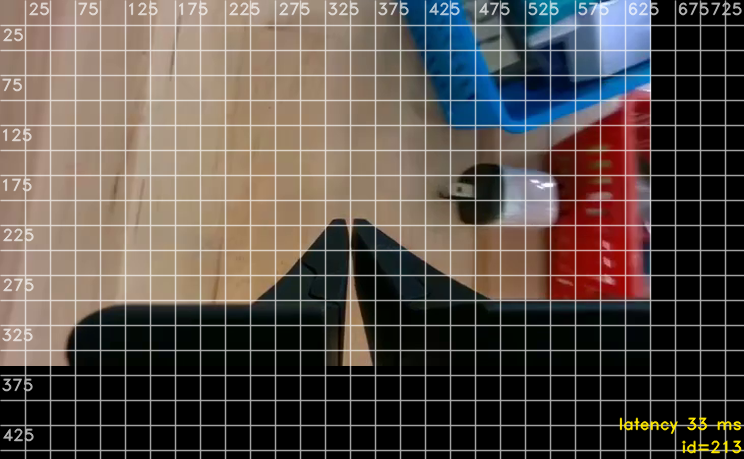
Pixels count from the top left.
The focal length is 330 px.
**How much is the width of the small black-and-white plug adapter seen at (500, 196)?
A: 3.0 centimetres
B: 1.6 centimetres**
A: 3.0 centimetres

